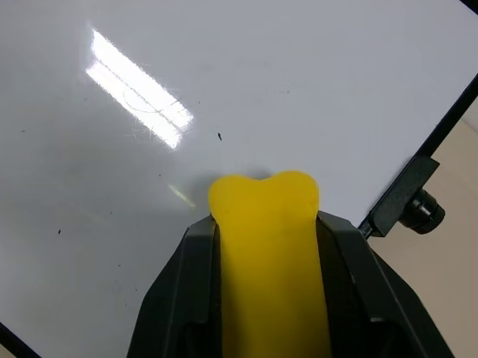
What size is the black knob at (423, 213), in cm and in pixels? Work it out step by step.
Actual size ≈ 1.3 cm
Edge pixels: (411, 229), (435, 200)
Size in pixels = √((435 - 411)² + (229 - 200)²) = 38 px
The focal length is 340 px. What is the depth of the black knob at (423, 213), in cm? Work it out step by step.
Distance from the camera = focal length × actual size / size in pixels = 340 × 1.3 / 38 = 11.6 cm
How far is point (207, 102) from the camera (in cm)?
12.3
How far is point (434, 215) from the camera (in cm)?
12.3
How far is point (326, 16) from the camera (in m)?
0.128
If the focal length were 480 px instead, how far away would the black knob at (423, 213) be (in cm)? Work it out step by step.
Distance from the camera = focal length × actual size / size in pixels = 480 × 1.3 / 38 = 16.4 cm
